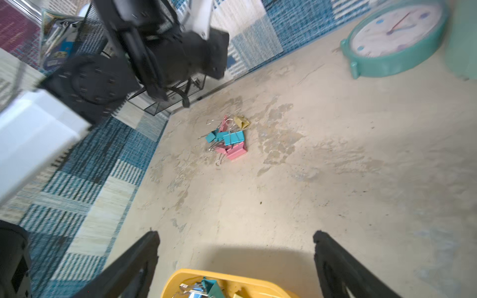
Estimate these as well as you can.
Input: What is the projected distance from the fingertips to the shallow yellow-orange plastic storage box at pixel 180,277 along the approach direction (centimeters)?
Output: Roughly 9.7 cm ahead of the tips.
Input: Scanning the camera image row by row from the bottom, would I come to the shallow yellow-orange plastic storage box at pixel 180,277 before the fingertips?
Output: Yes.
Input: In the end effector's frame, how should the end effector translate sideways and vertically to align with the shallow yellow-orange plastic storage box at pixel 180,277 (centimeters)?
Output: It's 9.5 cm to the left and 22.1 cm down.
